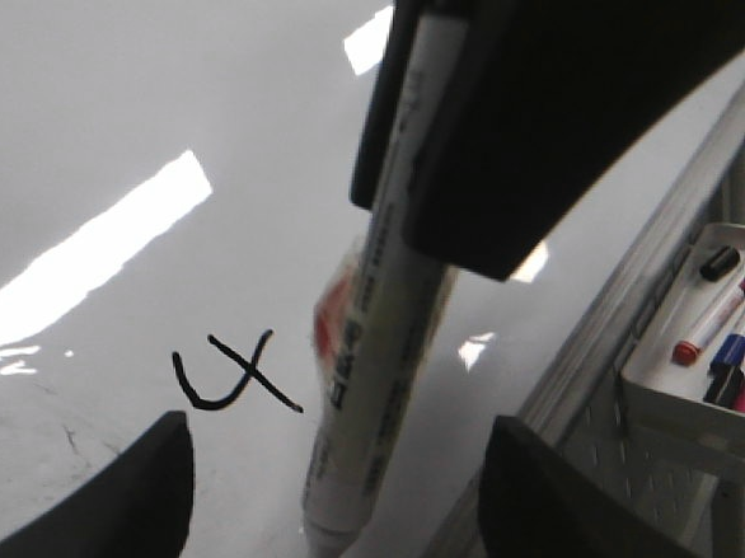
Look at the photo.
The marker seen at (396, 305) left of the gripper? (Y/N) N
